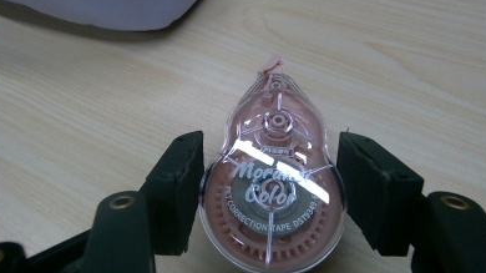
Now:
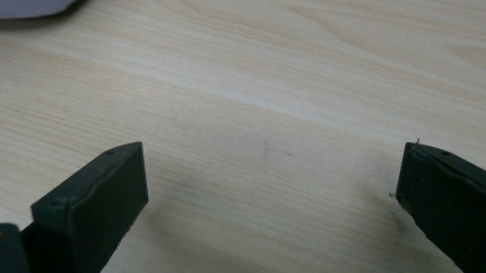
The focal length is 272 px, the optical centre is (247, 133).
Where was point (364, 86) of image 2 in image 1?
[442, 125]
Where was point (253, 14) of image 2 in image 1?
[334, 47]
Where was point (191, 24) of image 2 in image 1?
[277, 51]
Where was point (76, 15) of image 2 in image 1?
[175, 34]
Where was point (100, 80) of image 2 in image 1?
[197, 95]
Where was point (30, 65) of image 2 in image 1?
[137, 76]
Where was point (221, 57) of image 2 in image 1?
[305, 85]
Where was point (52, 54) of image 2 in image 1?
[156, 67]
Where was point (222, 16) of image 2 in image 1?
[306, 46]
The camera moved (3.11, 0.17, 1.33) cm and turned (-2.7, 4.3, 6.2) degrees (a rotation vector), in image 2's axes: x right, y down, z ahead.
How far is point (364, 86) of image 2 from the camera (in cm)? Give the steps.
Match in image 1: (442, 125)
Lens distortion: small
Without the rotation = (442, 125) rotated by (2.7, -4.3, -6.2) degrees = (411, 94)
Shift in x = 411 - 364 = 47 px
Pixels from centre = 411 - 247 = 164 px
Depth = (focal length × move right - pixels from centre × move ahead) / shift = (272 × 3.11 - 164 × 1.33) / 47 = (845.92 - 218.12) / 47 = 627.8 / 47 = 13.4 cm
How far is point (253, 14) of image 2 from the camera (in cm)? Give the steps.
Match in image 1: (334, 47)
Lens distortion: small
Without the rotation = (334, 47) rotated by (2.7, -4.3, -6.2) degrees = (303, 27)
Shift in x = 303 - 253 = 50 px
Pixels from centre = 303 - 247 = 56 px
Depth = (focal length × move right - pixels from centre × move ahead) / shift = (272 × 3.11 - 56 × 1.33) / 50 = (845.92 - 74.48) / 50 = 771.44 / 50 = 15.4 cm
